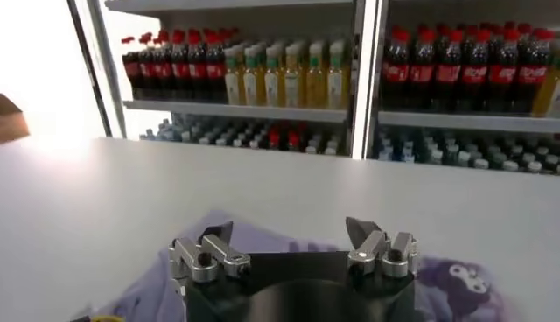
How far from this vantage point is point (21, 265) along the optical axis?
0.28 metres

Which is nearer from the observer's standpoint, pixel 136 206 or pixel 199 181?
pixel 136 206

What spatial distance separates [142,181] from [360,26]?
2.123 feet

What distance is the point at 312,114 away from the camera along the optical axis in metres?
0.98

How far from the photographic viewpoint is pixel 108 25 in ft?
5.82

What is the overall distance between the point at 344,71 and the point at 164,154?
64.6 cm

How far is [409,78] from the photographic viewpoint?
2.910 ft

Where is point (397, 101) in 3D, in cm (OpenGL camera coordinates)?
(36.6, 20.0, -92.5)

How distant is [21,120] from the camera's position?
2150 mm

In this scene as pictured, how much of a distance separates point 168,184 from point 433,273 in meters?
0.35

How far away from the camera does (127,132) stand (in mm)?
2080

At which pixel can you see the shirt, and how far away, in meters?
(455, 282), 0.252 meters

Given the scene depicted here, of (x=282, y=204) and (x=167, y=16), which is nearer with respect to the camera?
(x=282, y=204)

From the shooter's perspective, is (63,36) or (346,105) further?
(63,36)

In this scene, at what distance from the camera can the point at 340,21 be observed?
1145mm

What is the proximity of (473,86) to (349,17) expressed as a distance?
1.788ft

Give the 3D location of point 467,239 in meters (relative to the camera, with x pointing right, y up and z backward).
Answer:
(0.191, -0.078, -0.298)

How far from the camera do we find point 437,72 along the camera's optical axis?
85.8 cm
